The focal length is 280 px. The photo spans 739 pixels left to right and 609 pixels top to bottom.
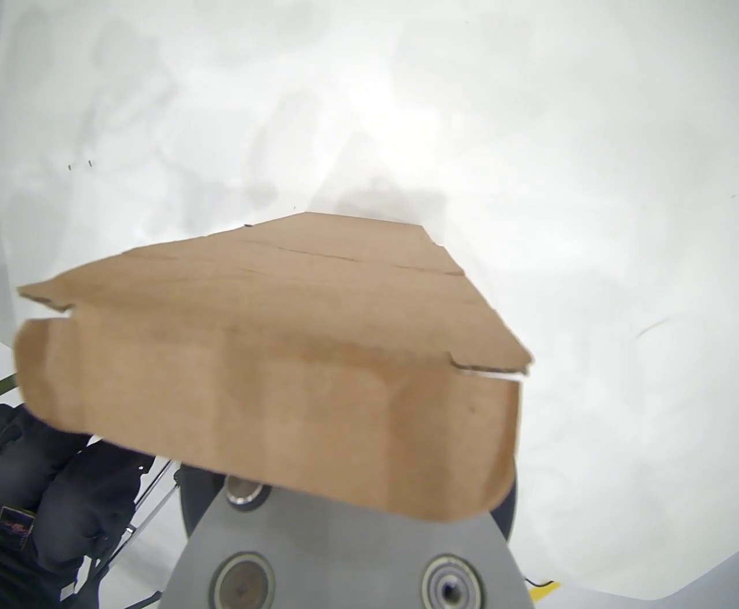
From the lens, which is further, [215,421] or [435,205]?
[435,205]

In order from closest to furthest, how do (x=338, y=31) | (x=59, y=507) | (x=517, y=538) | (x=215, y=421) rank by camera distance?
1. (x=215, y=421)
2. (x=338, y=31)
3. (x=517, y=538)
4. (x=59, y=507)

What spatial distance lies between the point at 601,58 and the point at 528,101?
0.045 m

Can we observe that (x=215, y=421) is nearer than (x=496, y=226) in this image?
Yes

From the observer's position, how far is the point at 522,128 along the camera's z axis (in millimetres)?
150

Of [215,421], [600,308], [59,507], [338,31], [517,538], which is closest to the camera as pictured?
[215,421]

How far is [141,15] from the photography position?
0.160 m

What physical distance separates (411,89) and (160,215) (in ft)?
0.649

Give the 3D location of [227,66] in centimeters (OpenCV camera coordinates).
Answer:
(-7.7, -14.5, 16.5)

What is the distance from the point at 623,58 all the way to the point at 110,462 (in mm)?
967

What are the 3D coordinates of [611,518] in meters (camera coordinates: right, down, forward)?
(0.260, 0.219, 0.239)

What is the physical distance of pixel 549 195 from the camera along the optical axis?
159 mm

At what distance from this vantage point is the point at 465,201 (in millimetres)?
169

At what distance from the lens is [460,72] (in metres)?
0.146

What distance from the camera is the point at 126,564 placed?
5.870ft

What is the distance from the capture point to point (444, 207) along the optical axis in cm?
17.3

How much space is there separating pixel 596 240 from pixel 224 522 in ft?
0.741

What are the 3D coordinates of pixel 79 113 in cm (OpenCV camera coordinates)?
(-20.1, -13.8, 19.1)

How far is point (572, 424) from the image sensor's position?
211mm

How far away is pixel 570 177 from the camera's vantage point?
0.154 metres

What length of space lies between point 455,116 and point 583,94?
0.072m

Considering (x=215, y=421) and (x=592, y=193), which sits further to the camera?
(x=592, y=193)

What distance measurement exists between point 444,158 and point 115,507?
921 mm
